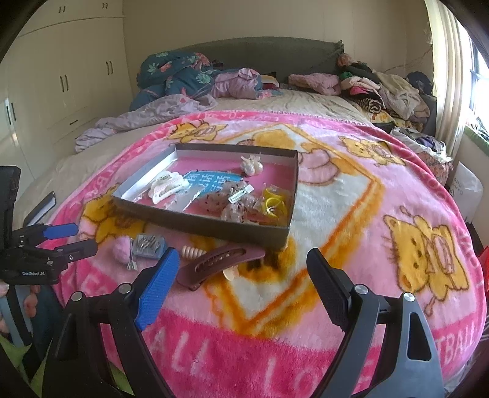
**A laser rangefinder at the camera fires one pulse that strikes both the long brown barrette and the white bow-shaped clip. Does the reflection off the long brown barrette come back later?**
No

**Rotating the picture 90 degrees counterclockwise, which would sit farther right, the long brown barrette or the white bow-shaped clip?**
The long brown barrette

